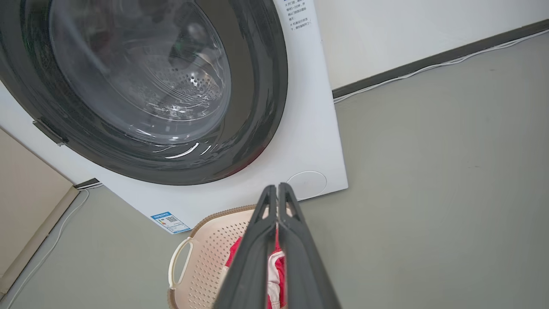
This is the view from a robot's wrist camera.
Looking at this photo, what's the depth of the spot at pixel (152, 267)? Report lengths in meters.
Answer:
0.736
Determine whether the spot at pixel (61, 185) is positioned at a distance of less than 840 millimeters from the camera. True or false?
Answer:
False
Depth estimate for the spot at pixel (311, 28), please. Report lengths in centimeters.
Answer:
36.1
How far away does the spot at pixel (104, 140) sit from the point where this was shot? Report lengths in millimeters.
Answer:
478
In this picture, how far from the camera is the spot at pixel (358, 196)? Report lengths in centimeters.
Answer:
64.7
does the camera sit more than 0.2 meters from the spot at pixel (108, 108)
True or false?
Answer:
True
